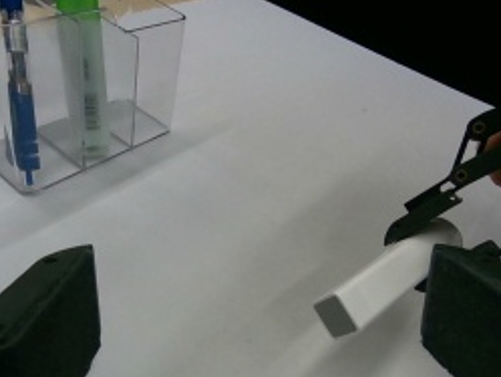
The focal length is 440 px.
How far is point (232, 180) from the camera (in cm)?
31.1
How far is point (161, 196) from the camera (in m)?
0.28
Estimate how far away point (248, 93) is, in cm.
40.7
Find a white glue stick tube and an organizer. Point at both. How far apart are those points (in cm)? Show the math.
White glue stick tube: at (357, 303), depth ≈ 18.3 cm
Organizer: at (65, 75), depth ≈ 23.1 cm
Gap in the image plane ≈ 18.0 cm
Depth gap = 23.1 - 18.3 = 4.8 cm
Distance = √(gap in the image plane² + depth gap²) = √(18.0² + 4.8²) = 18.6 cm
